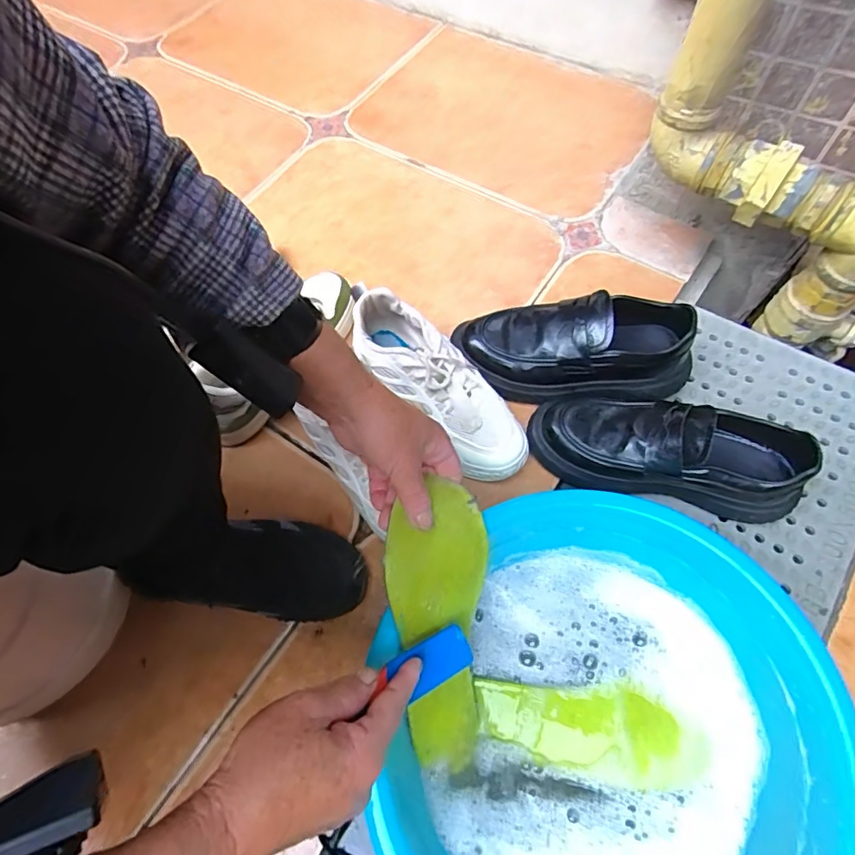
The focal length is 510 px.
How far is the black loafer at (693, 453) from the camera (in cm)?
53.6
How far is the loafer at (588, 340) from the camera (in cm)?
59.4
